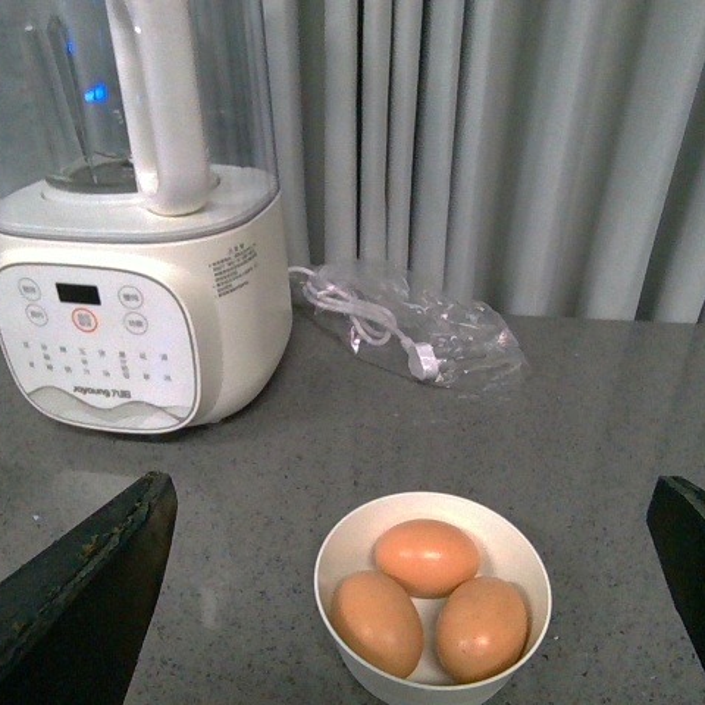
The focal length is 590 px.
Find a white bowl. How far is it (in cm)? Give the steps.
Location: (508, 557)
Edge pixels: (316, 598), (551, 598)
Span in the image = 551 - 316 = 235 px
Real span ~ 11.7 cm
Distance from the camera = focal length * real span / span in the image = 590 * 11.7 / 235 = 29.4 cm
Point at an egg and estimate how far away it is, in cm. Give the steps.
Location: (375, 617)
Edge pixels: (336, 590), (422, 648)
Span in the image = sqrt((422 - 336)**2 + (648 - 590)**2) = 104 px
Real span ~ 5.1 cm
Distance from the camera = focal length * real span / span in the image = 590 * 5.1 / 104 = 28.9 cm
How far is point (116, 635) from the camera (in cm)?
8.2
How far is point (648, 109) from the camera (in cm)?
55.5
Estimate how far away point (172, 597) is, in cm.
33.7
